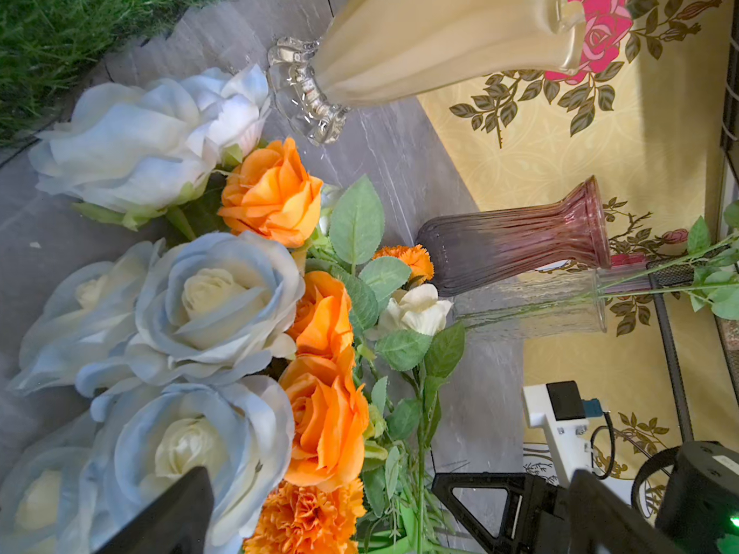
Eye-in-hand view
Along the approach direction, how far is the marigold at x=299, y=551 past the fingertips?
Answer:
Approx. 5.3 cm.
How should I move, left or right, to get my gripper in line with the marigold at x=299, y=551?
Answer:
Left.
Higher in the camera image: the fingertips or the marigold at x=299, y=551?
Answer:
The fingertips.
